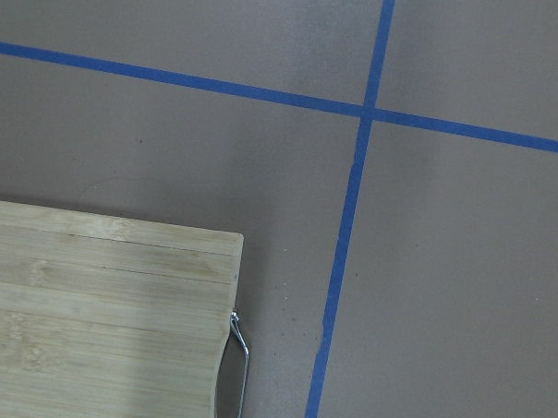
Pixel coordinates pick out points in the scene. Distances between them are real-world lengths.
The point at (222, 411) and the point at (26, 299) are 7 in apart.
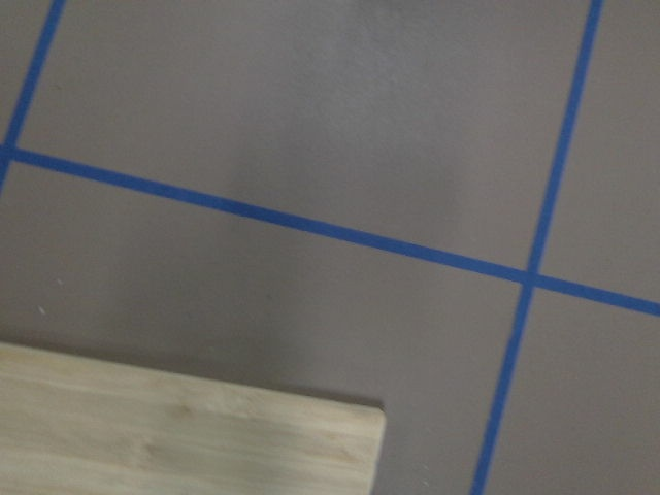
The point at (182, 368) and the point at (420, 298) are 7 in apart.
